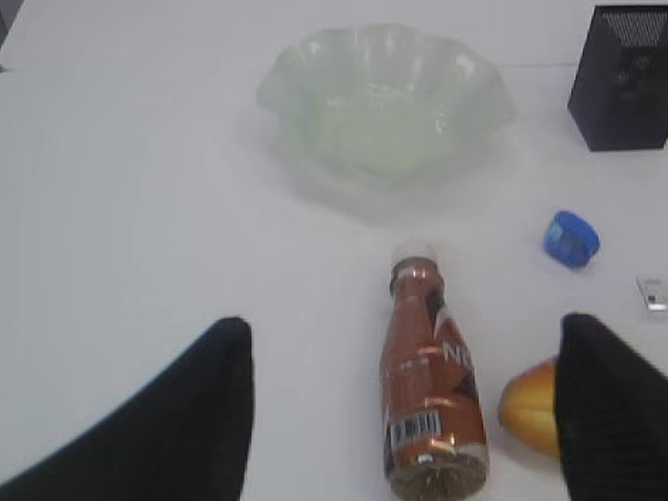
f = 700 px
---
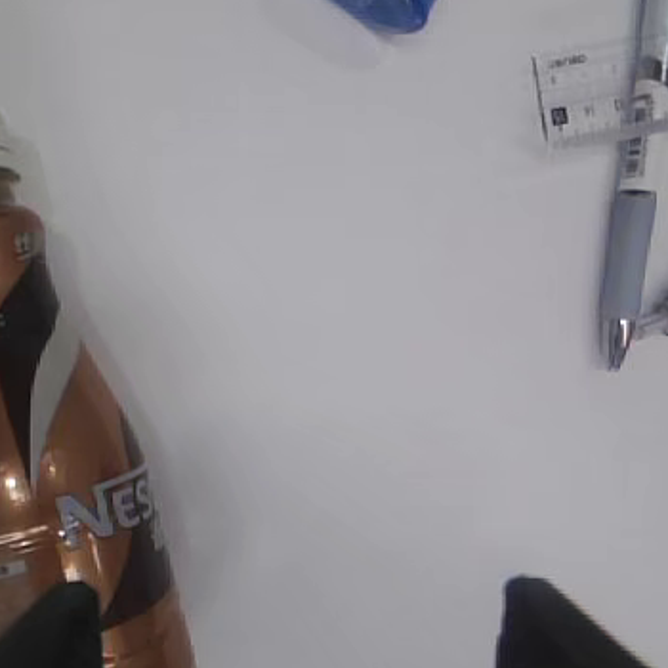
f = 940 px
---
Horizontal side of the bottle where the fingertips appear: right
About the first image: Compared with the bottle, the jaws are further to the left in the image.
